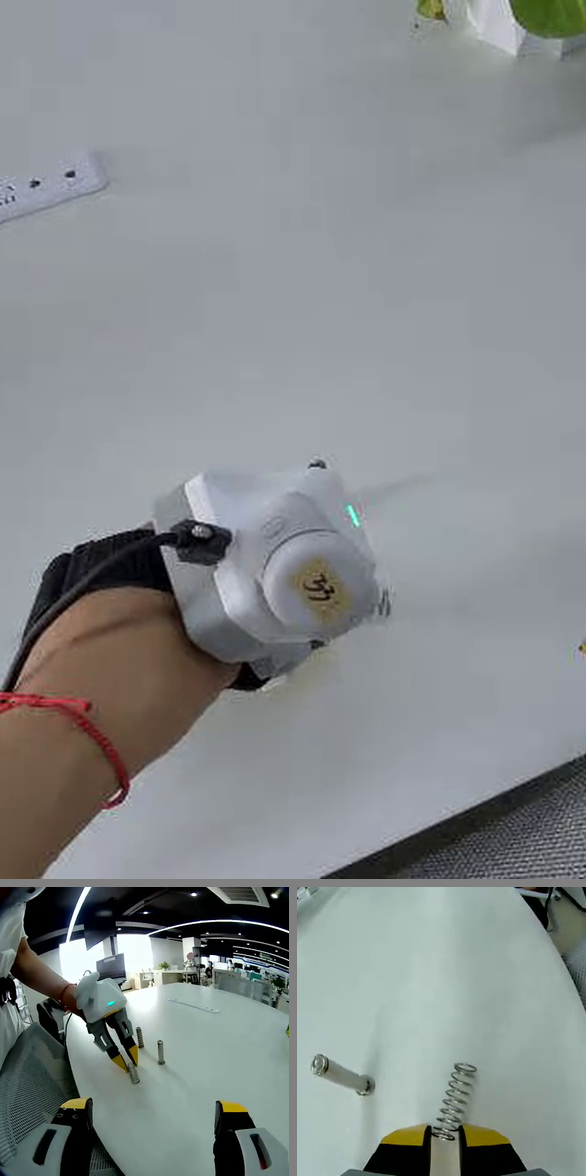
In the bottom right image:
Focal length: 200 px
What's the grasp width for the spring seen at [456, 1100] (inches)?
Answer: Measured across, the spring seen at [456, 1100] comes to 0.7 in.
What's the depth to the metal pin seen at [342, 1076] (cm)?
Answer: Relative to the camera, the metal pin seen at [342, 1076] sits at a depth of 10.3 cm.
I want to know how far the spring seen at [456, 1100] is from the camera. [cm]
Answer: The spring seen at [456, 1100] is at a depth of 12.8 cm.
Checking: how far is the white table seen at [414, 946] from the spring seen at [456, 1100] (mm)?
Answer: The segment joining the white table seen at [414, 946] and the spring seen at [456, 1100] has a length of 166 mm.
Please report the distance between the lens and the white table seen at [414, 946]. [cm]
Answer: Seen from the camera, the white table seen at [414, 946] lies at a depth of 19.7 cm.
